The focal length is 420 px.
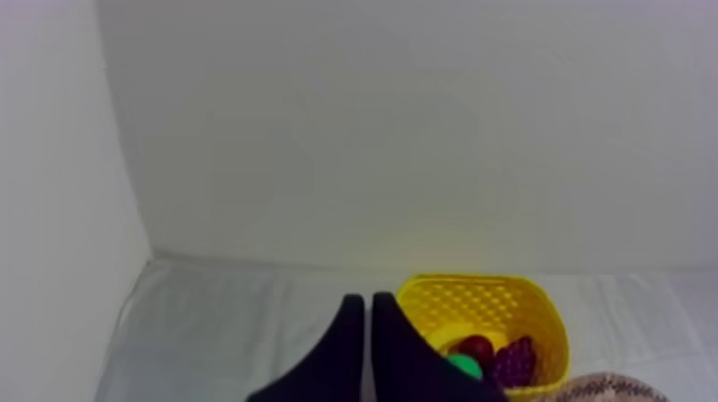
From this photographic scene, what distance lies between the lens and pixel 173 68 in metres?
0.51

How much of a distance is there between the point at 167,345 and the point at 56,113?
377mm

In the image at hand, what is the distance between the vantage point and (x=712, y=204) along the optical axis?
629 mm

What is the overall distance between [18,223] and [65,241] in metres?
0.10

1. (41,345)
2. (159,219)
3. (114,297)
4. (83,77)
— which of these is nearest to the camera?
(41,345)

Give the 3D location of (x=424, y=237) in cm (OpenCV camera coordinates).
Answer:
(10.9, 5.4, 67.4)

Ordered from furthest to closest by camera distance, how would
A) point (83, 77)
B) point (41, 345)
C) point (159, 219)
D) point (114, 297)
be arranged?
1. point (159, 219)
2. point (114, 297)
3. point (83, 77)
4. point (41, 345)

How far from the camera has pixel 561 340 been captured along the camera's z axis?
19.29 inches

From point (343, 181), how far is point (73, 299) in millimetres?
427

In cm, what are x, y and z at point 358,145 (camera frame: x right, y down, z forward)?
(0.0, -8.3, 58.1)

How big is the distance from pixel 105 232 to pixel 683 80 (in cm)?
93.4

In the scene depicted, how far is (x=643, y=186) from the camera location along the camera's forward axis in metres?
0.61

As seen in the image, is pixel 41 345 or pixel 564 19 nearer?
pixel 41 345

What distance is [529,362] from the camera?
0.52m

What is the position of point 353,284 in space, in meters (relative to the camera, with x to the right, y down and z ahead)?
(-0.009, 0.135, 0.688)

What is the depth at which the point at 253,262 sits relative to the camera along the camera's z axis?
2.332 ft

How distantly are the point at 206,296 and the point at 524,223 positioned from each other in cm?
54.6

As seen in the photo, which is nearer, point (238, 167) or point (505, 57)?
point (505, 57)

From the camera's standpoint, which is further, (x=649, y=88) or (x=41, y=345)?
(x=649, y=88)

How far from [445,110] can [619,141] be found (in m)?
0.30

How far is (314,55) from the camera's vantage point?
50.6cm

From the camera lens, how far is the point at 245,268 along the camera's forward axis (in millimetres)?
704

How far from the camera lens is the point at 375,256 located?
0.70 meters
